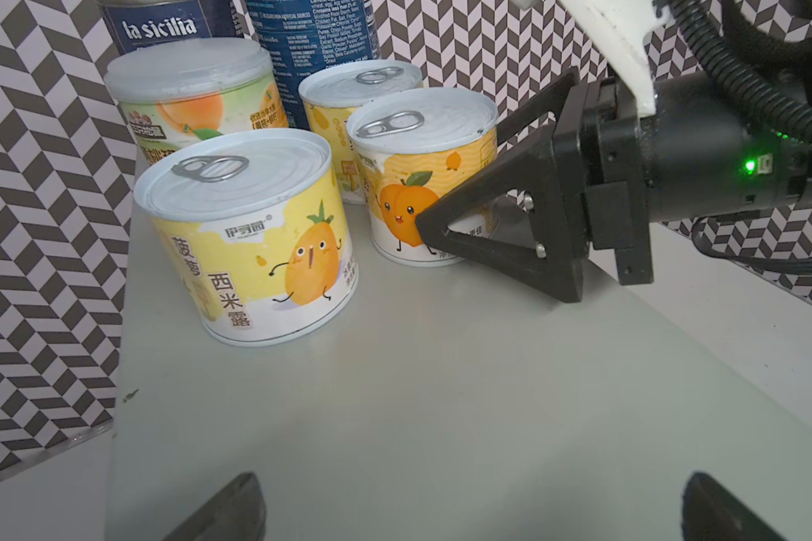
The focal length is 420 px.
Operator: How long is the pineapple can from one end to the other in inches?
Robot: approximately 3.8 inches
